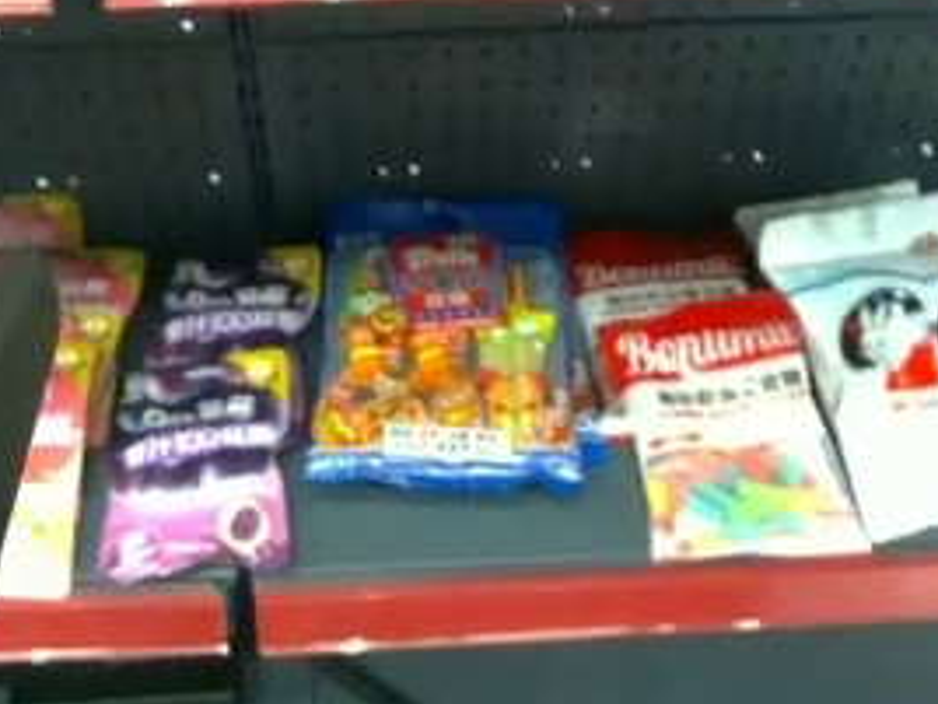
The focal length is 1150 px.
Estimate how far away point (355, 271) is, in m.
0.746
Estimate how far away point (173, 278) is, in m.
0.780
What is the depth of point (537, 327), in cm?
71.9
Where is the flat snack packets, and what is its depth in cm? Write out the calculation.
Pixel: (460, 366)
Endpoints: (320, 346), (572, 346)
Span in the image = 572 - 320 = 252 px
Physical span: about 15.5 cm
Depth = focal length * physical span / span in the image = 1150 * 15.5 / 252 = 70.7 cm
